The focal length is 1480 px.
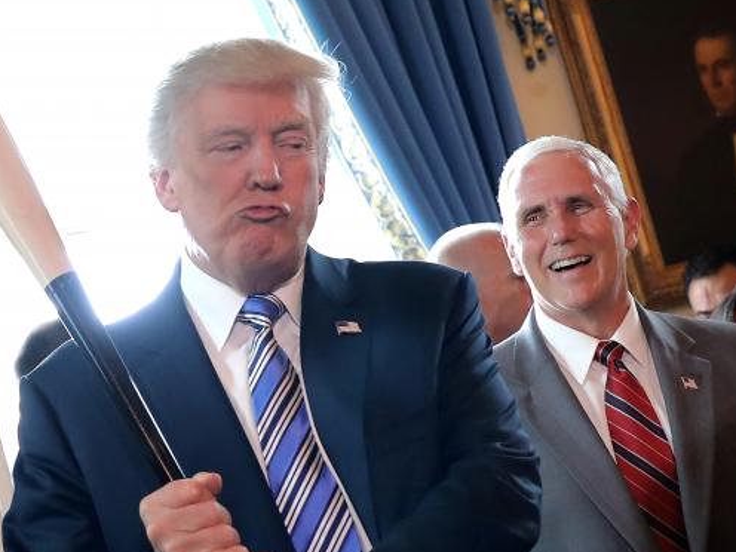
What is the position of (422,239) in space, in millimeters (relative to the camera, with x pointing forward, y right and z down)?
(5233, 192, -129)

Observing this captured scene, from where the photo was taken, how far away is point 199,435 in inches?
79.4

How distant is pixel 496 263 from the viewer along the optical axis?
374 cm

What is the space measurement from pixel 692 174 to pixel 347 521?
4.18 meters

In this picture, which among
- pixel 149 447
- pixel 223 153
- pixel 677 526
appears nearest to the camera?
pixel 149 447

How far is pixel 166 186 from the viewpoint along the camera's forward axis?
2.31 metres

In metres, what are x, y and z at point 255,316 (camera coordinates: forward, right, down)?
(2.16, -0.16, 0.06)

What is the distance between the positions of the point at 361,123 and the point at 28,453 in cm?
330

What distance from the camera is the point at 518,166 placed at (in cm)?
316

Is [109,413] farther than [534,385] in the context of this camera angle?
No

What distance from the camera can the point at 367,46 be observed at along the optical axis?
5235 millimetres

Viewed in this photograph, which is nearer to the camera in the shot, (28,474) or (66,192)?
(28,474)

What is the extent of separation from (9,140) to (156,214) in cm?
305

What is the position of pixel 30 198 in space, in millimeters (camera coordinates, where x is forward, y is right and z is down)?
(1743, -399, -92)

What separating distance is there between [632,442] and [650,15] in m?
3.50

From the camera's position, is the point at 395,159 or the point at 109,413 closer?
the point at 109,413

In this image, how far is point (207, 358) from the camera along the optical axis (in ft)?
6.94

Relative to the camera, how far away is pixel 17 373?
3.65 metres

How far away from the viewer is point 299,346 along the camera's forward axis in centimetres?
215

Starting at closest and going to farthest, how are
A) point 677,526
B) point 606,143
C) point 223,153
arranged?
point 223,153
point 677,526
point 606,143

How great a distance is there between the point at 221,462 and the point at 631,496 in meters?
0.97

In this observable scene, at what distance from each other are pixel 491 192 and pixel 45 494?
355 centimetres

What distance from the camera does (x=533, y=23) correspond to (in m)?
5.78
